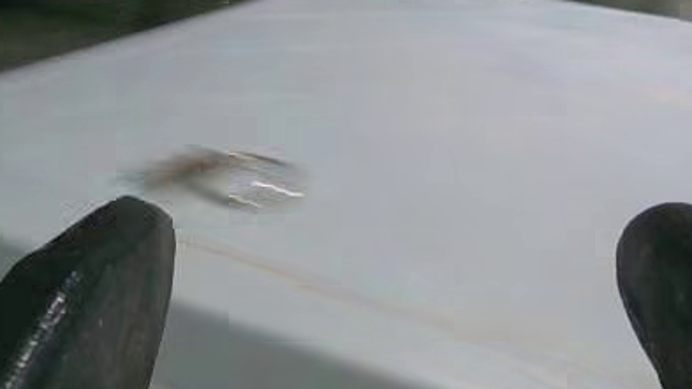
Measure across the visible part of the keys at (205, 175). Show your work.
Real size ≈ 7.3 cm
Opposite edges: (139, 167), (305, 188)
Size in the image = √((305 - 139)² + (188 - 167)²) = 167 px
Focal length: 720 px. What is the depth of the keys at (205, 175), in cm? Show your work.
Depth = focal length · real size / size in the image = 720 · 7.3 / 167 = 31.5 cm
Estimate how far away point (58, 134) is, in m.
0.34
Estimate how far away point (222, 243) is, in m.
0.26
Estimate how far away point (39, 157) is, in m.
0.32
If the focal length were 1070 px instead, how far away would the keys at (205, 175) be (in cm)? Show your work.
Depth = focal length · real size / size in the image = 1070 · 7.3 / 167 = 46.8 cm
